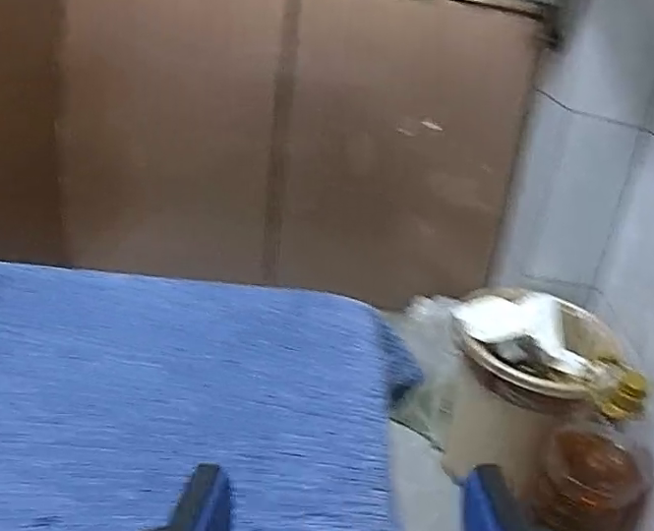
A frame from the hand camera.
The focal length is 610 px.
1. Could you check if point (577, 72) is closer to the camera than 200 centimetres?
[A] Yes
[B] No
[A]
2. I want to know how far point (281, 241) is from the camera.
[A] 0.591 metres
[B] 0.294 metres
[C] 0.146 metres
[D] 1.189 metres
[D]
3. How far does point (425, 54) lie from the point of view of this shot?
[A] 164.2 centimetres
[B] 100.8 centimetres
[B]
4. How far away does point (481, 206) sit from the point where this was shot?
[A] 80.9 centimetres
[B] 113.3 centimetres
[B]
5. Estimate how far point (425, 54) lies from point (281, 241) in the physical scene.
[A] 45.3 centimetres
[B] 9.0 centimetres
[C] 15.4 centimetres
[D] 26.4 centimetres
[A]
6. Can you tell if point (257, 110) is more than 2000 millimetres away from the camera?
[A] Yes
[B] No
[B]
